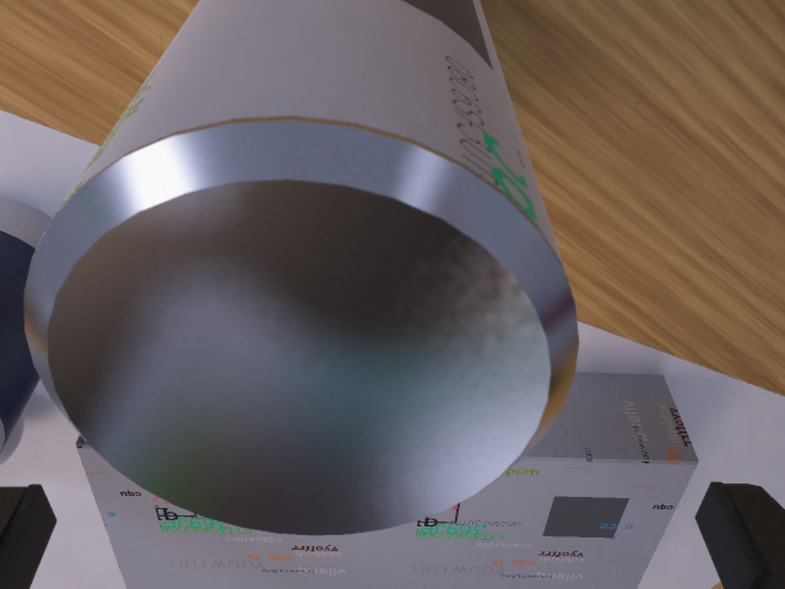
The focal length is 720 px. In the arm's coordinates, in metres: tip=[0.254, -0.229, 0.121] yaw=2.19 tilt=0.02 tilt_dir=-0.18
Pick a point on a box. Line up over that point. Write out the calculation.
Box: pixel (493, 539)
Going straight down, the gripper lands at: (384, 161)
Error right in the picture ≈ 0.040 m
Error up in the picture ≈ -0.123 m
Picture right, in the arm's axes = (cos(yaw), sin(yaw)) = (cos(2.19), sin(2.19)) = (-0.580, 0.814)
Picture up, in the arm's axes = (-sin(yaw), cos(yaw)) = (-0.814, -0.580)
Move = error right × picture right + error up × picture up = 0.040 × (-0.580, 0.814) + (-0.123) × (-0.814, -0.580) = (0.077, 0.104) m
New position = tip + move = (0.254, -0.229) + (0.077, 0.104) = (0.331, -0.125) m
Length of the move = √(0.077² + 0.104²) = 0.129 m
Already lined up (within 0.02 m)? 0.129 ≥ 0.02, so no
